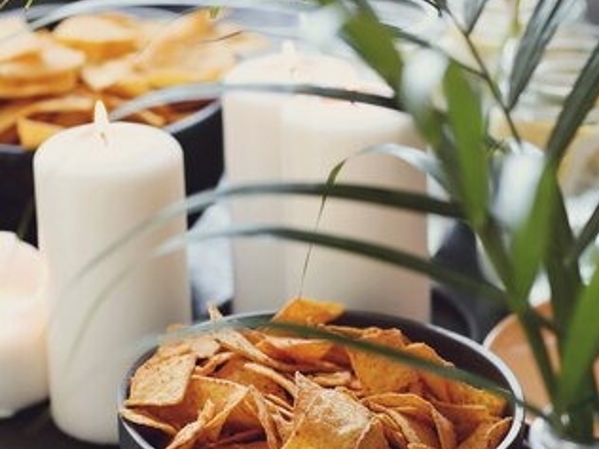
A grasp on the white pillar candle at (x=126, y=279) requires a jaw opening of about 68 mm.
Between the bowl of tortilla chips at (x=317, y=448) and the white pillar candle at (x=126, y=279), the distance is 189 mm.
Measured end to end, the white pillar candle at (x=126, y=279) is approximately 148 mm.
